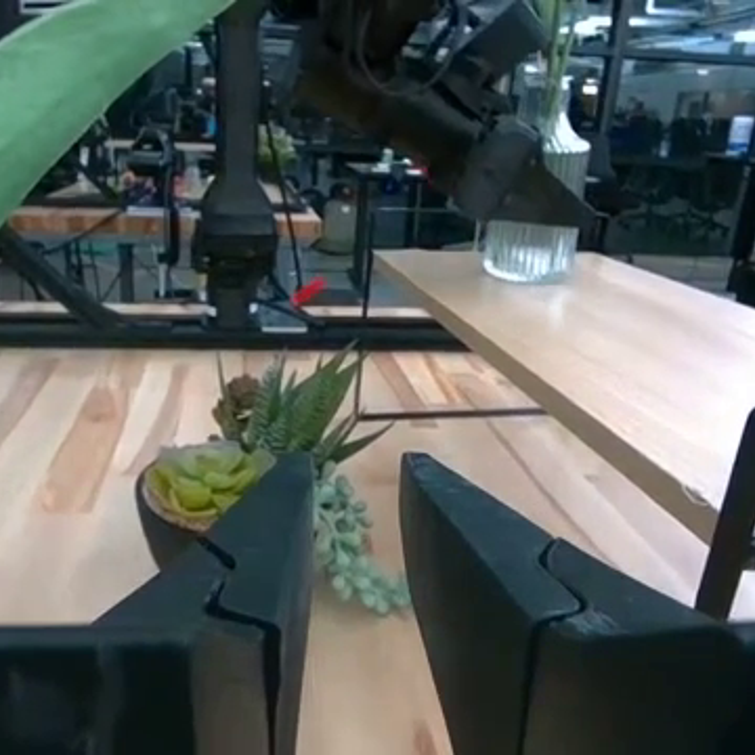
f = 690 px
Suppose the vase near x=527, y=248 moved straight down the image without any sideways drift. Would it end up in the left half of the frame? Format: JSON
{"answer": "no"}
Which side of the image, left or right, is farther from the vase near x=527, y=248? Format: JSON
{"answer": "left"}
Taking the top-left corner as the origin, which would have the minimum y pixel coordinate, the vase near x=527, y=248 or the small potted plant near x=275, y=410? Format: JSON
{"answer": "the vase"}
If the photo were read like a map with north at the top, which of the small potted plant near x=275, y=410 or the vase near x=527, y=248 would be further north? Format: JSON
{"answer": "the vase"}
